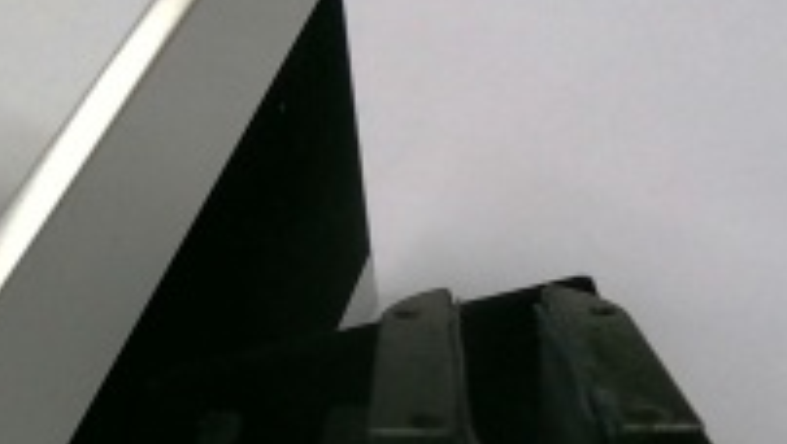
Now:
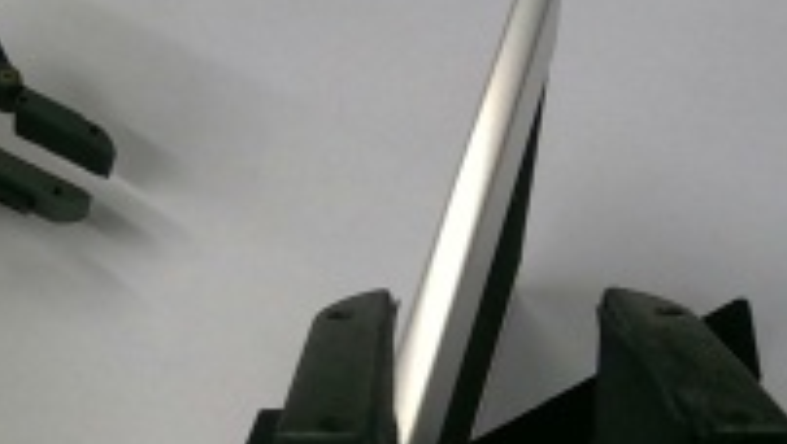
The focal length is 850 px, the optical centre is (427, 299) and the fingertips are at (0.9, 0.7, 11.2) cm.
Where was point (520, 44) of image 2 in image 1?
out of view
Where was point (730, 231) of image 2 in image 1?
[602, 234]
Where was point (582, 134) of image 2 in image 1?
[461, 144]
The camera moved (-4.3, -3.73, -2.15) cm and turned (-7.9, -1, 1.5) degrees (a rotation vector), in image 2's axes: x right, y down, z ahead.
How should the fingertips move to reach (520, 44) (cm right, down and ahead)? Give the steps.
Same point in image 1: out of view, so can't triangulate
Estimated depth: about 15.1 cm
Right of the camera = (x - centre x) * depth / focal length = (520 - 427) * 15.1 / 850 = 1.7 cm
Down from the camera = (y - centre y) * depth / focal length = (44 - 299) * 15.1 / 850 = -4.5 cm
Offset = (right, down, depth) - fingertips = (1.7, -4.5, 15.1) - (0.9, 0.7, 11.2) = (0.8, -5.2, 3.9) cm
Would closing now pinch that exact spot? no
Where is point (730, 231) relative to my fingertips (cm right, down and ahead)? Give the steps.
Same point in image 1: (602, 234)
Lens distortion: small
With the camera's turn undone = (602, 234) rotated by (7.9, 1, -1.5) degrees = (618, 109)
Shift in y = 109 - 231 = -122 px
Pixels from centre = 109 - 299 = -190 px
Depth = (focal length * move down - pixels from centre * move ahead) / shift = (850 * (-3.73) - (-190) * (-2.15)) / (-122) = (-3170.5 - 408.5) / (-122) = -3579 / (-122) = 29.3 cm
Right of the camera = (x - centre x) * depth / focal length = (730 - 427) * 29.3 / 850 = 10.4 cm
Down from the camera = (y - centre y) * depth / focal length = (231 - 299) * 29.3 / 850 = -2.3 cm
Offset = (right, down, depth) - fingertips = (10.4, -2.3, 29.3) - (0.9, 0.7, 11.2) = (9.5, -3.0, 18.1) cm
Would closing now pinch that exact spot? no
